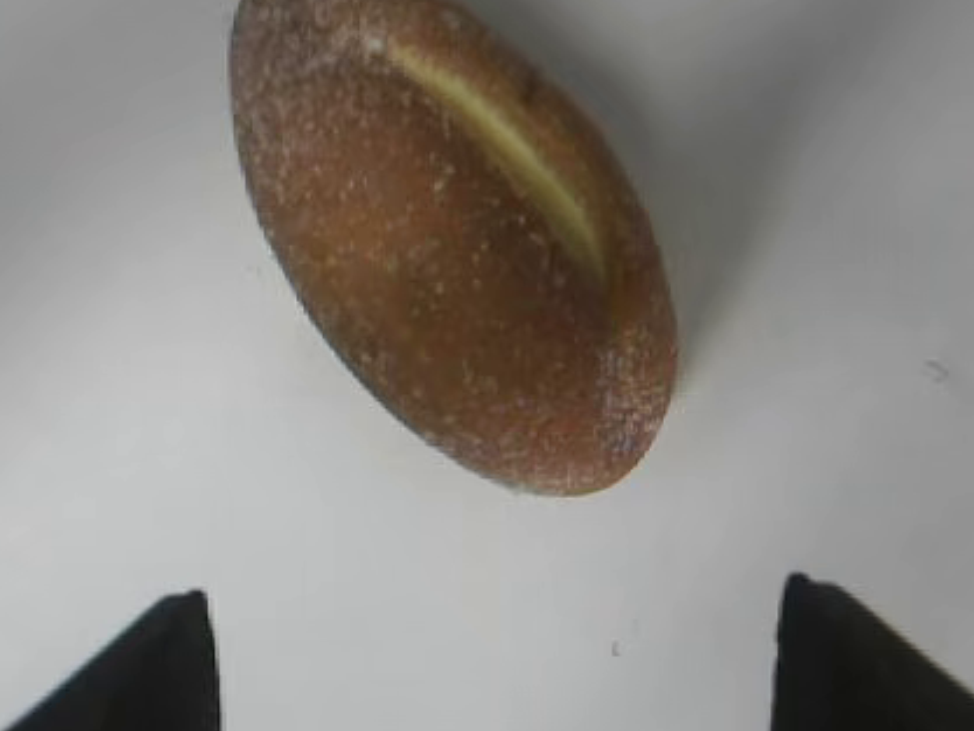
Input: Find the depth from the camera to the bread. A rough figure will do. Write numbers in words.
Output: One hundred ninety-five millimetres.
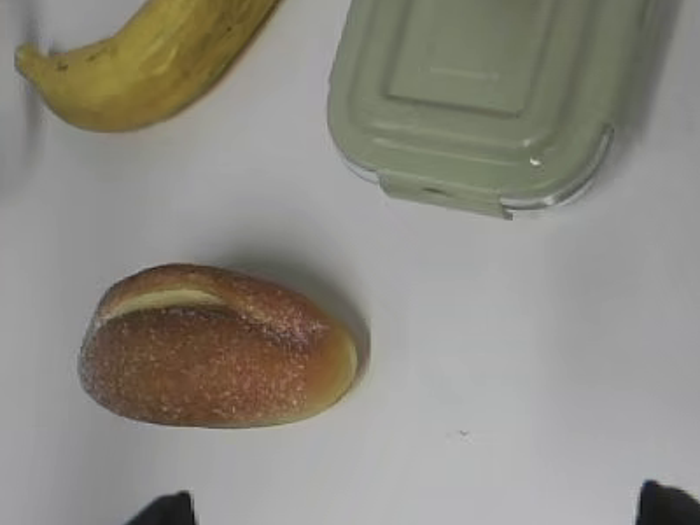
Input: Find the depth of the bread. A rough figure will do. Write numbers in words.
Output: Three hundred eight millimetres.
